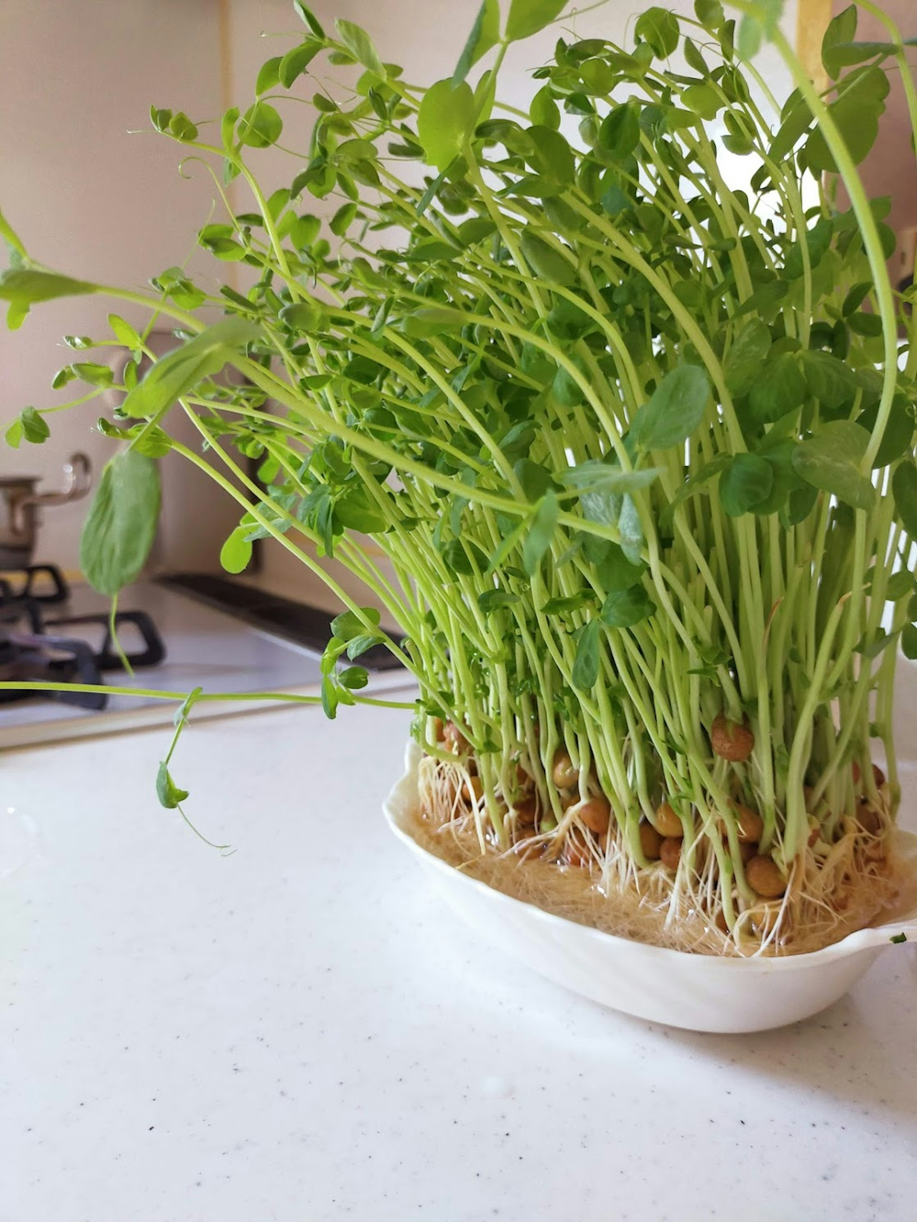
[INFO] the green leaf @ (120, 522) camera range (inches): 11.9
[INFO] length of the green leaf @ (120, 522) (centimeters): 3.2
